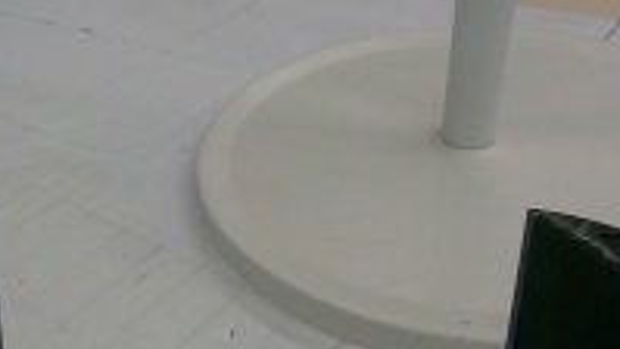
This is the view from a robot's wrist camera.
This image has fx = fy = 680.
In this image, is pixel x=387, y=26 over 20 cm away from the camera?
yes
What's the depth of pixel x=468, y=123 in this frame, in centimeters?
approx. 26.1 cm
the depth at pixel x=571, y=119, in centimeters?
approx. 27.9 cm
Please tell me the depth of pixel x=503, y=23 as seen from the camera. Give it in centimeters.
approx. 24.1 cm
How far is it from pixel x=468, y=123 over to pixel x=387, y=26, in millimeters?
approx. 151 mm
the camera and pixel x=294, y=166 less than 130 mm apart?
no
